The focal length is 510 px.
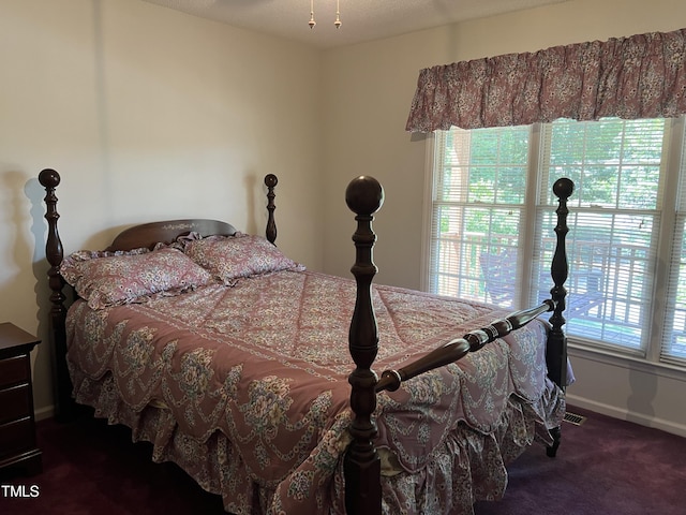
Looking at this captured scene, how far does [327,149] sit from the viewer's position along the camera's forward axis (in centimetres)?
439

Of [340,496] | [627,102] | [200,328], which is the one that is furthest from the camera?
[627,102]

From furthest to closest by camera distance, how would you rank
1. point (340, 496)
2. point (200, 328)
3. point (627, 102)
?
point (627, 102) → point (200, 328) → point (340, 496)

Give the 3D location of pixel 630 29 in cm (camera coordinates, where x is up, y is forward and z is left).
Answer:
(126, 282, -159)

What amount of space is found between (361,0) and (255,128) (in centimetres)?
126

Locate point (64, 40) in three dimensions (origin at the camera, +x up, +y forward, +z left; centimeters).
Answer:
(121, 285, 156)

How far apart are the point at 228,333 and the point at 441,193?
2103 mm

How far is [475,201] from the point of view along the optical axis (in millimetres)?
3582

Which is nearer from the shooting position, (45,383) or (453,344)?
(453,344)

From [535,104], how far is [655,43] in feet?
2.14

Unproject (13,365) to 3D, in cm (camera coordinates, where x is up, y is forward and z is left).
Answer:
(-49, 233, 151)

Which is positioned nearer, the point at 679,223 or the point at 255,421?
the point at 255,421

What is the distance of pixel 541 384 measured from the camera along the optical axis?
236 cm

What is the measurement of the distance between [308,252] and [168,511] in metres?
2.58

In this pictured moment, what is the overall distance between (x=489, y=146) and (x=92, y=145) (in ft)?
8.24

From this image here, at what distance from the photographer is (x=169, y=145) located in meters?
3.39

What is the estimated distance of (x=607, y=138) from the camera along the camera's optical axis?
2.96 meters

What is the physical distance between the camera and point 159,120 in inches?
131

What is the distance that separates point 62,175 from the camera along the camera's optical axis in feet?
9.55

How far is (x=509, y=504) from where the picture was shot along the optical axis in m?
2.21

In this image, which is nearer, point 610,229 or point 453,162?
point 610,229

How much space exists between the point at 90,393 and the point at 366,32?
300cm

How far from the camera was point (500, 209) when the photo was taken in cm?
346
